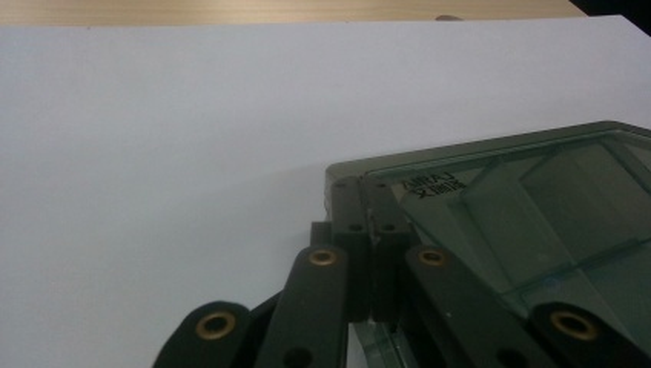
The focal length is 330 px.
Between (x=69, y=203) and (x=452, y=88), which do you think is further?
(x=452, y=88)

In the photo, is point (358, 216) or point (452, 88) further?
point (452, 88)

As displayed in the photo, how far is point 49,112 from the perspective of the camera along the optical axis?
190 mm

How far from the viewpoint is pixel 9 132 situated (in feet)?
0.59

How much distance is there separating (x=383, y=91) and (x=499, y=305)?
221mm

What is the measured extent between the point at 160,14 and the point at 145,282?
25.0 cm

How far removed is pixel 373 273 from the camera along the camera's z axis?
0.259ft

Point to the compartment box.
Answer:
(538, 200)

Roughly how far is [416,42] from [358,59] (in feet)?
0.24

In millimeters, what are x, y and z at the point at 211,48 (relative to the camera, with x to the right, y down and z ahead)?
(-86, -102, 248)

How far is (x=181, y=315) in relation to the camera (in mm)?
146

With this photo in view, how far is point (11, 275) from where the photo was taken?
14.3 centimetres

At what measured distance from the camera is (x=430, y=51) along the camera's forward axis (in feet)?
0.99

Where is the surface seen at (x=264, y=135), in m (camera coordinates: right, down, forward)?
(-0.038, -0.031, 0.210)

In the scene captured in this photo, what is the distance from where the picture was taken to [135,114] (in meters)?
0.20

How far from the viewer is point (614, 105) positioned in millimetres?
314
